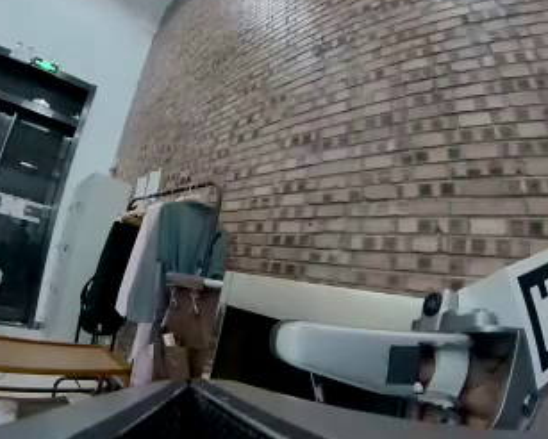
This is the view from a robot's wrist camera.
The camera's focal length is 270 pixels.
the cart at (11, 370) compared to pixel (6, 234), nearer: cart at (11, 370)
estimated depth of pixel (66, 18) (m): 2.61
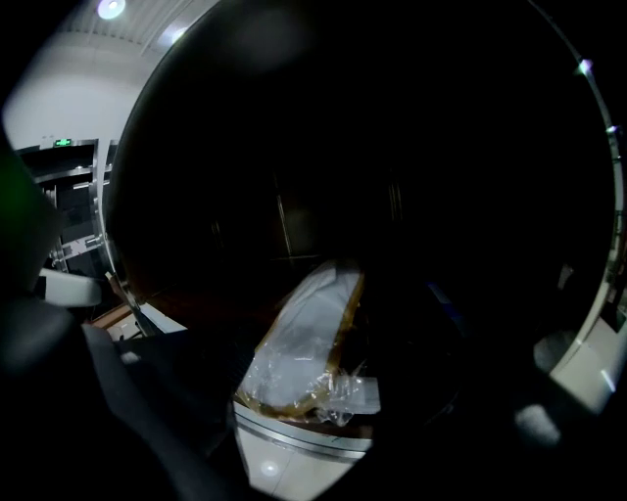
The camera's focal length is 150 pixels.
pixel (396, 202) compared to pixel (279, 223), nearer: pixel (396, 202)
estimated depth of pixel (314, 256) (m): 0.49
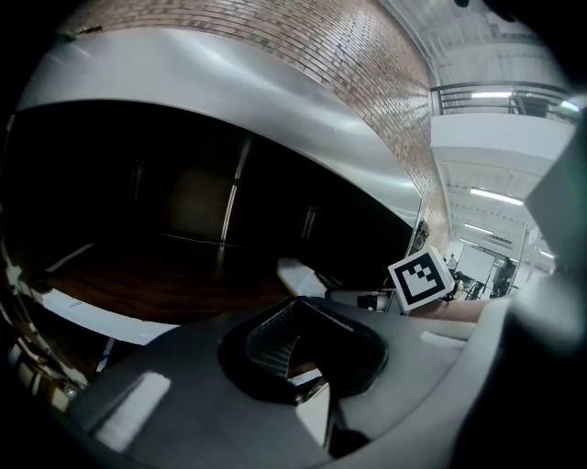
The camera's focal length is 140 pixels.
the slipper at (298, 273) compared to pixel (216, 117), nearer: pixel (216, 117)
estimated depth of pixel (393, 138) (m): 0.92
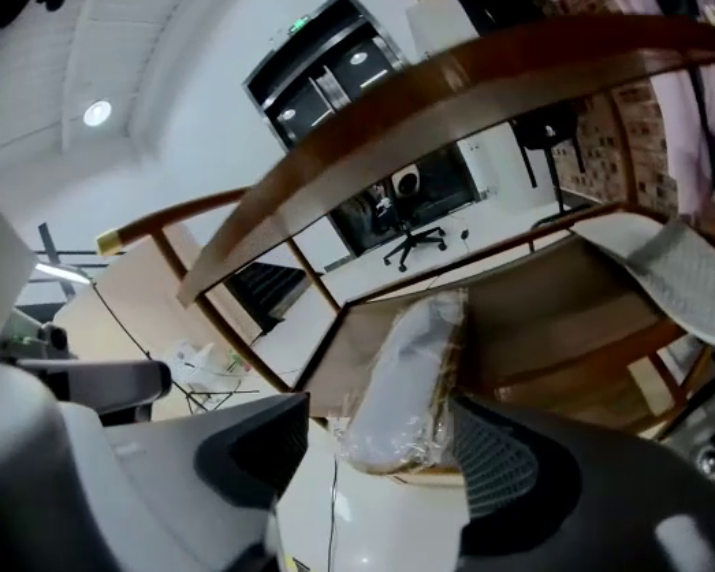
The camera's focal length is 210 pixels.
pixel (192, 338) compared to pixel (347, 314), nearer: pixel (347, 314)
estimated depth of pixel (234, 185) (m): 3.12
